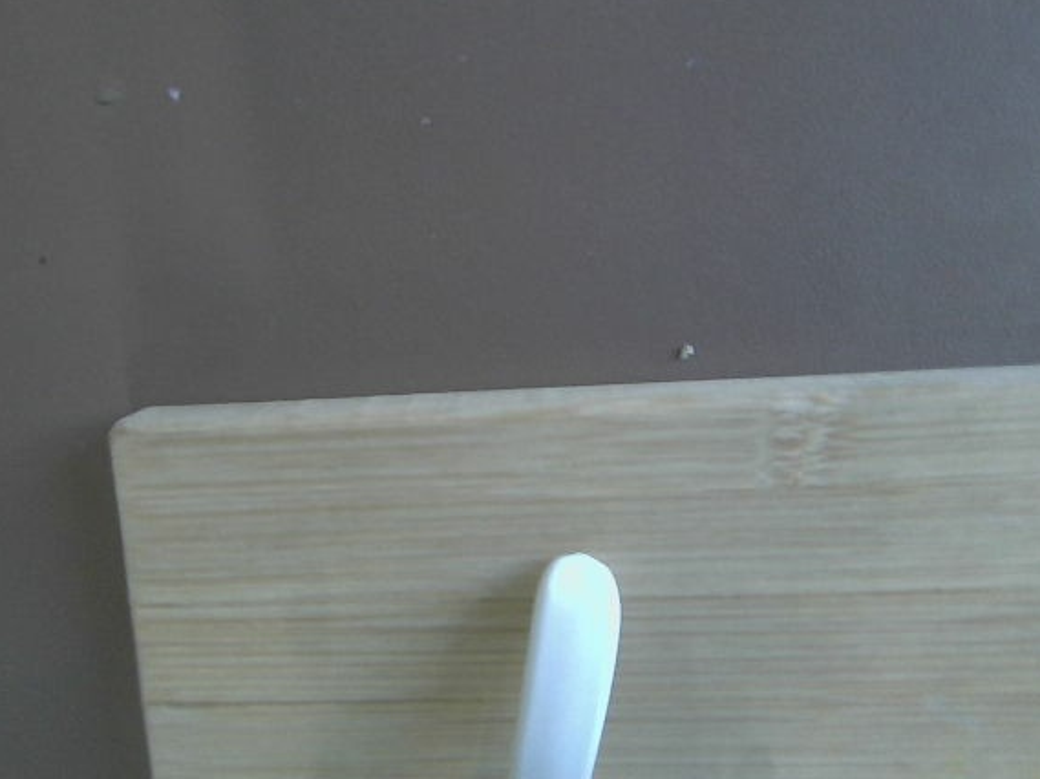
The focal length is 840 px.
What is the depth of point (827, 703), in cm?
17.4
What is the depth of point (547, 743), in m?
0.16
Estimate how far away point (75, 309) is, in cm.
19.5
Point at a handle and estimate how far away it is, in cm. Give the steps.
Pixel: (576, 604)
Opposite edges: (526, 663), (613, 675)
Size in pixels = sqrt((613 - 526)^2 + (675 - 663)^2) = 88 px
Real size: about 1.7 cm
Distance from the camera = focal length * real size / size in pixels = 840 * 1.7 / 88 = 16.2 cm
